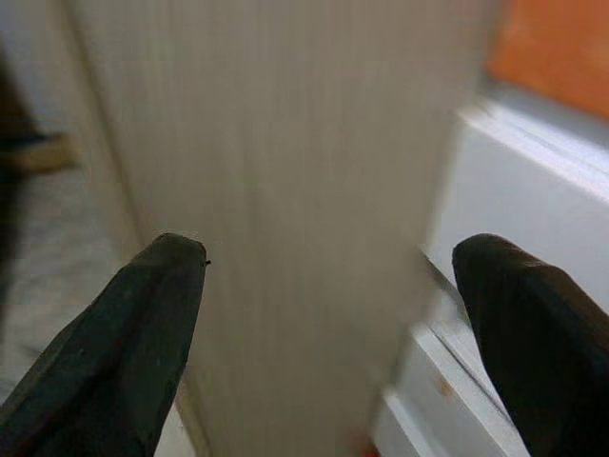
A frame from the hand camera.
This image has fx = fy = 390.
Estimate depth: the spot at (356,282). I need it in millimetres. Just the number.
342
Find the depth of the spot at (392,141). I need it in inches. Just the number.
10.2
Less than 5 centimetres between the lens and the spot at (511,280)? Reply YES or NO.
NO
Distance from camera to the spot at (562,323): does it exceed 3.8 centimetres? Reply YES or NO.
YES
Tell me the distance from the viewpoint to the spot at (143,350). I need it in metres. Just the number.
0.064
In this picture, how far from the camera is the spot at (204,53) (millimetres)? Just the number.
181
